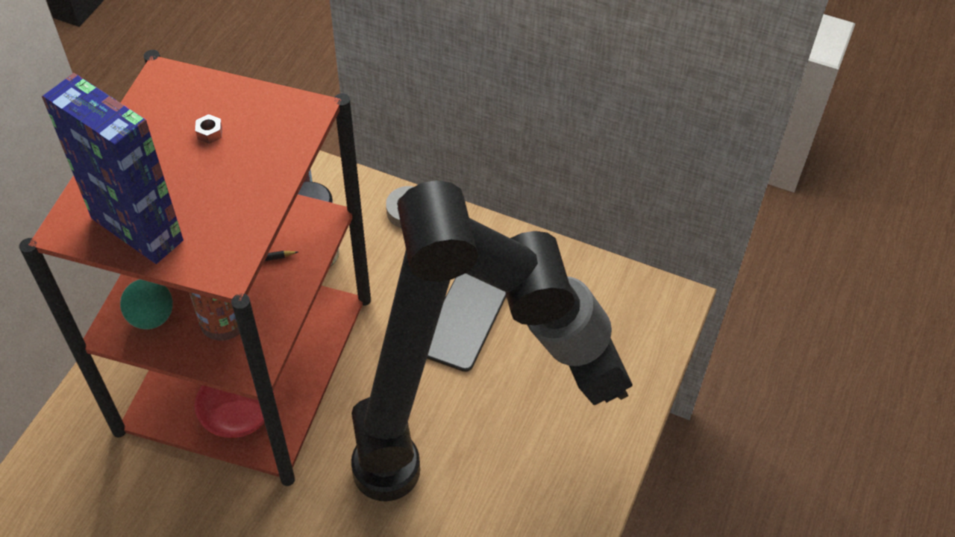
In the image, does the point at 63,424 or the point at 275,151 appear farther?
the point at 63,424

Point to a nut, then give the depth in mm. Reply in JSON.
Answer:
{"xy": [206, 124], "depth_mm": 1271}

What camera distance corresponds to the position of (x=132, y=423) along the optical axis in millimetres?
1497

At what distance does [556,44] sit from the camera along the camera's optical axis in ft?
5.922

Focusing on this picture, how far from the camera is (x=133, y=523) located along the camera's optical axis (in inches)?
56.25

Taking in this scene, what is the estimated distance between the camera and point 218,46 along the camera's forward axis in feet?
10.133

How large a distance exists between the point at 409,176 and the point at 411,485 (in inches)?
35.05

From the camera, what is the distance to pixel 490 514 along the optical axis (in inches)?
56.77

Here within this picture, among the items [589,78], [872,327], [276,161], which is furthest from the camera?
[872,327]

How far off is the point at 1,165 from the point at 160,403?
563 millimetres

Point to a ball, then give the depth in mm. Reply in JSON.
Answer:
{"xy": [146, 304], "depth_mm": 1311}

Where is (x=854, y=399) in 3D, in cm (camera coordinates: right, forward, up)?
(79.2, 250.2, -27.5)

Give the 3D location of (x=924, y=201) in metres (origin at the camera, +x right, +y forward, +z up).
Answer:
(1.056, 2.817, 0.158)

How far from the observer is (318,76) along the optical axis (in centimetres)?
303.1

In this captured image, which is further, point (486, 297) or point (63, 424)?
point (486, 297)

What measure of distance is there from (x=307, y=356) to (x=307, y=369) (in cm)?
1.9

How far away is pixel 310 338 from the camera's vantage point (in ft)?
5.165

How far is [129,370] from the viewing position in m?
1.553

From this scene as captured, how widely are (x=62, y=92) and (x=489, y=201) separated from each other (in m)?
1.185
